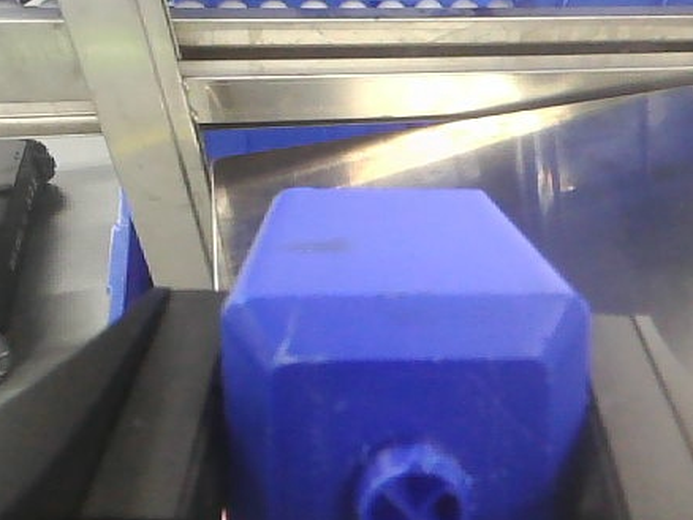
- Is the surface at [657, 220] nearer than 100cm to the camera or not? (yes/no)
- Yes
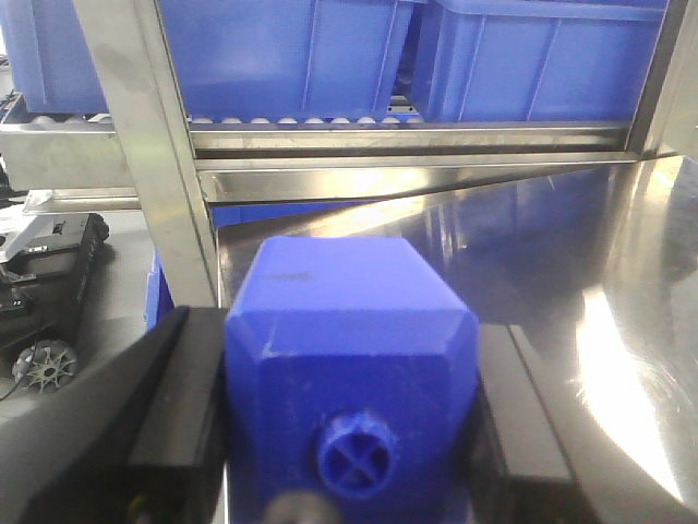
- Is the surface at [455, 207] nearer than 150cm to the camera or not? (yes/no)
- Yes
